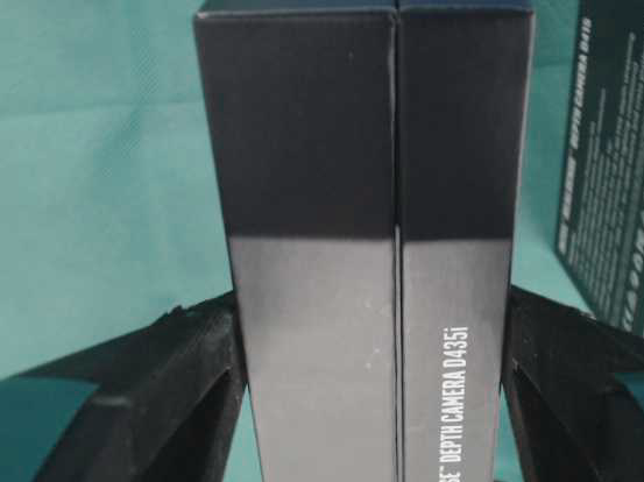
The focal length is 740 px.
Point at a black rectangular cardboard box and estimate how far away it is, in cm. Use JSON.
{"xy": [373, 268], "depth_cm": 14.0}
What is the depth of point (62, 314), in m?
0.332
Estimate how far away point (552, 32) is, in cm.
29.4
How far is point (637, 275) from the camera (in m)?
0.265
